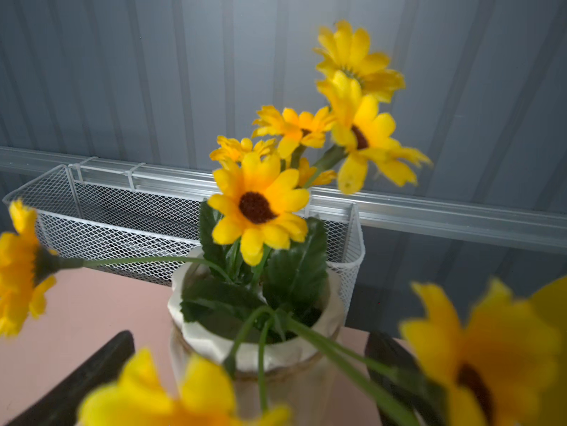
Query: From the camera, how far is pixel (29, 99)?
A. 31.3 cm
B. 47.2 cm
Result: A
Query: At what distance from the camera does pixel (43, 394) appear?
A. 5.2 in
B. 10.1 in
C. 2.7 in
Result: A
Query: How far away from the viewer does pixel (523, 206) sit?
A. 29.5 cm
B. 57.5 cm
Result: A
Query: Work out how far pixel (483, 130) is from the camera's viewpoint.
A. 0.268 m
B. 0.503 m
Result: A
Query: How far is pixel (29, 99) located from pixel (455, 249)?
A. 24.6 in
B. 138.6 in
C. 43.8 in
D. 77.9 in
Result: A
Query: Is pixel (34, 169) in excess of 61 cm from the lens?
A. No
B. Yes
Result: A
